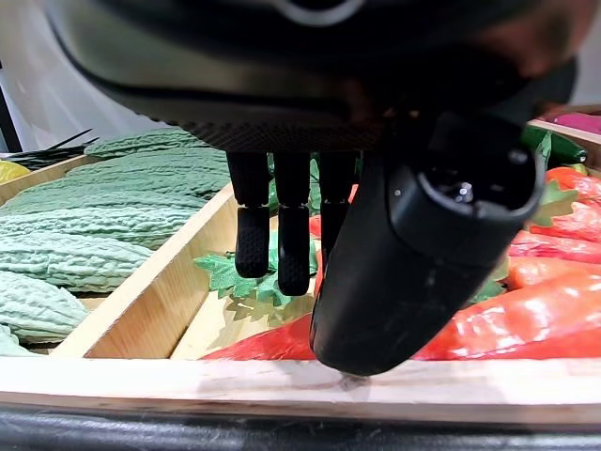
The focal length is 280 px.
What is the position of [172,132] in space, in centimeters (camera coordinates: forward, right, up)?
(55.8, -27.7, 20.3)

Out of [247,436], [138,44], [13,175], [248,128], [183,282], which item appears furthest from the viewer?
[13,175]

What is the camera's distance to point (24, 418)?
8.2cm

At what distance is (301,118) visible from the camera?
5.4 centimetres

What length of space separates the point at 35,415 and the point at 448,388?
12.2cm

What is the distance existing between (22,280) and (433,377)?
269mm

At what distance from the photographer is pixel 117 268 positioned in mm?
208

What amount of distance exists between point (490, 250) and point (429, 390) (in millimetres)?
59

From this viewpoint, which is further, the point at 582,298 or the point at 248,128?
the point at 582,298

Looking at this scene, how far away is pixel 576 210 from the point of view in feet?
0.674

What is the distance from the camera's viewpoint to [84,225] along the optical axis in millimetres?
254

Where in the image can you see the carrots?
(534, 310)

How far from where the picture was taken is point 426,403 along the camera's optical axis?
79mm

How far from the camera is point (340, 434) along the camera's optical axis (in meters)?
0.080

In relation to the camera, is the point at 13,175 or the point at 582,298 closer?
the point at 582,298

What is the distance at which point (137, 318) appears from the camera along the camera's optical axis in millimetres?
143

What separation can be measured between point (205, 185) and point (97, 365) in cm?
27.2

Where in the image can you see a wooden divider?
(170, 282)

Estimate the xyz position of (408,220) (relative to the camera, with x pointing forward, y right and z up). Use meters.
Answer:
(0.046, 0.015, 0.003)
